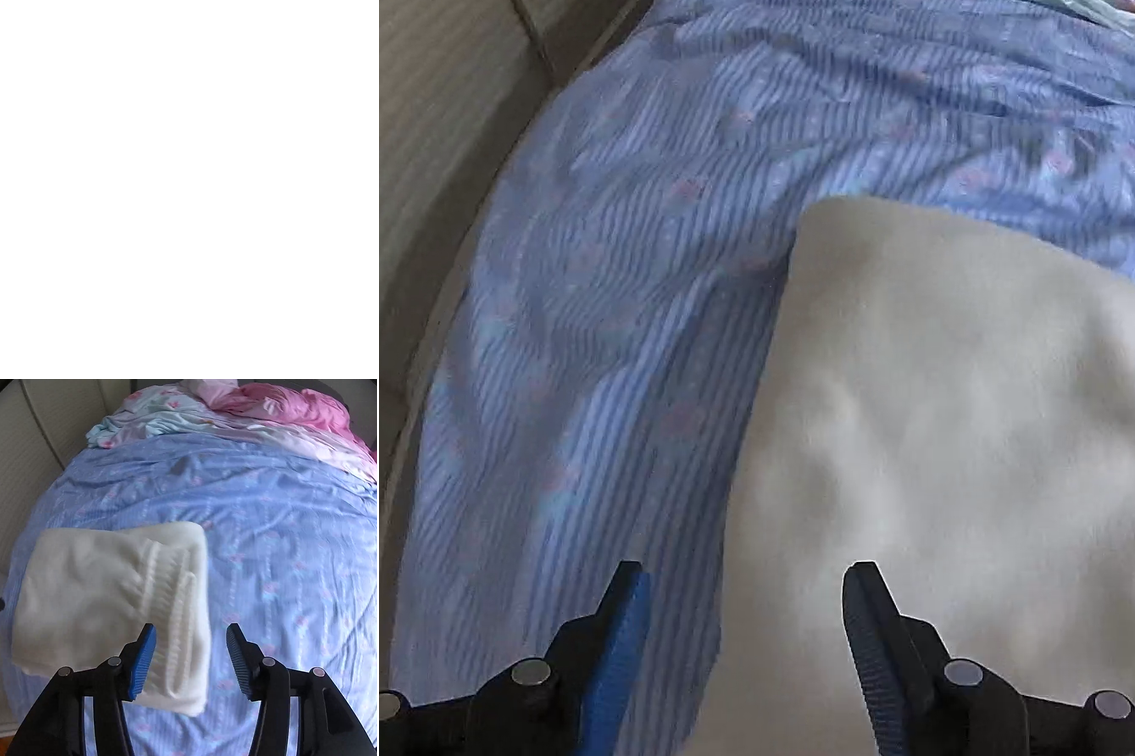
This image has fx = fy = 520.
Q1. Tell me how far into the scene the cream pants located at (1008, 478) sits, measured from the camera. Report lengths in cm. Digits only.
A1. 17.8

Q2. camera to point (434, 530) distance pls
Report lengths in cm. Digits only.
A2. 24.2

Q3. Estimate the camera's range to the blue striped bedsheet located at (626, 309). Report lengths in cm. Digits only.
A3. 26.3

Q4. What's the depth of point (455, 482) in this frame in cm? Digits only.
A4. 25.2

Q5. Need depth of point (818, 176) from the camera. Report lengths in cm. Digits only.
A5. 27.2

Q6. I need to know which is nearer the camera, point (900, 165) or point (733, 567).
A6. point (733, 567)

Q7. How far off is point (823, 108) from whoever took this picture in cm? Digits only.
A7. 30.1

